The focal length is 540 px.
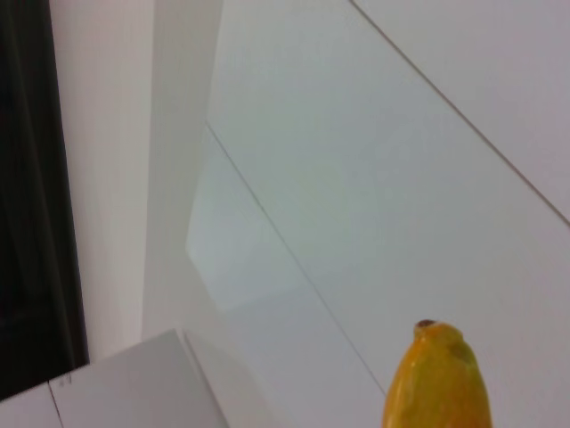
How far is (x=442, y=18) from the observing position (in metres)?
0.46

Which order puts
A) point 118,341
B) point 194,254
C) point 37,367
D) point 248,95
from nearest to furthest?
point 248,95, point 194,254, point 118,341, point 37,367

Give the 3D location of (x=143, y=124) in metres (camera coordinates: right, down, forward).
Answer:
(-0.328, -0.204, 1.211)

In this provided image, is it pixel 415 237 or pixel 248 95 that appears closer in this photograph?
pixel 415 237

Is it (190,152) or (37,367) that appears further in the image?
(37,367)

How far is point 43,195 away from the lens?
7.143ft

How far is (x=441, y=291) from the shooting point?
0.54 meters

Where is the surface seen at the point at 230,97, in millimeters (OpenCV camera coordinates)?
(-90, -175, 801)

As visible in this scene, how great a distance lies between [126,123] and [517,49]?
1.09 metres

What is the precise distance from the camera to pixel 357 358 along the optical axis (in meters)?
0.70

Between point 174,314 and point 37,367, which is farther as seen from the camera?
point 37,367

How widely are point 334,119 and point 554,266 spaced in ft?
0.92

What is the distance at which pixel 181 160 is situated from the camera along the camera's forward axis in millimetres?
1057

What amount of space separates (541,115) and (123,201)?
1.29 metres

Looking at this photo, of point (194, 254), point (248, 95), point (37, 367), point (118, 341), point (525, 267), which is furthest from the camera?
point (37, 367)

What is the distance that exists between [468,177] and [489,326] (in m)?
0.14

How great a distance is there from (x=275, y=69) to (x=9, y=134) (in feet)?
6.09

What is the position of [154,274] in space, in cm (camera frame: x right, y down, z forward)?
(-35.8, 15.4, 142.1)

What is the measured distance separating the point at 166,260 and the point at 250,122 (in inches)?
24.82

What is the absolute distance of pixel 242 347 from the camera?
101.7 cm

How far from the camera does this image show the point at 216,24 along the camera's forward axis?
2.601ft

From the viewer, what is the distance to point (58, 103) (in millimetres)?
1973

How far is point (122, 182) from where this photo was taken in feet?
4.86
